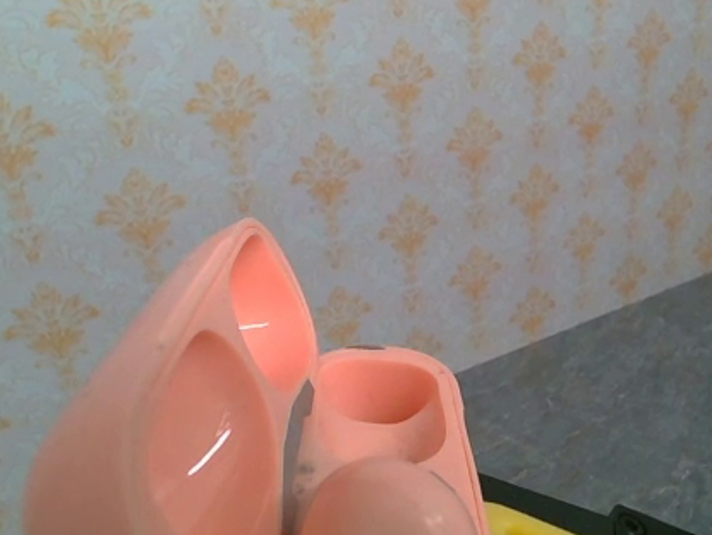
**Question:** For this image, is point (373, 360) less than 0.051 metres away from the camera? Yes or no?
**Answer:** no

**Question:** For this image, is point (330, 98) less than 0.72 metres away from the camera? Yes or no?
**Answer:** yes

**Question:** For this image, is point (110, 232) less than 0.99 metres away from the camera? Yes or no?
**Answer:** yes

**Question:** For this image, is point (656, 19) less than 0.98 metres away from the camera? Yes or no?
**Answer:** yes

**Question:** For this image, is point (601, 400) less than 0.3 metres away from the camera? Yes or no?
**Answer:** no

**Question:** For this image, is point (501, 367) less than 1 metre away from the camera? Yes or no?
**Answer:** yes

